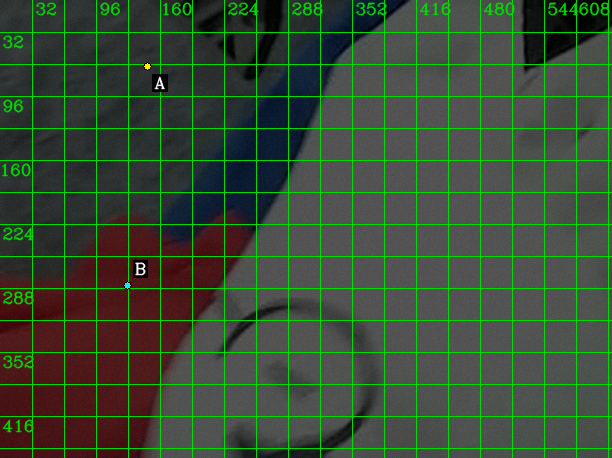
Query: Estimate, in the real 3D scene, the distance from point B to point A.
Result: 5.6 centimeters.
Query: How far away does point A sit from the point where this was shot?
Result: 23.6 centimeters.
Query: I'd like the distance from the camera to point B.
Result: 20.5 centimeters.
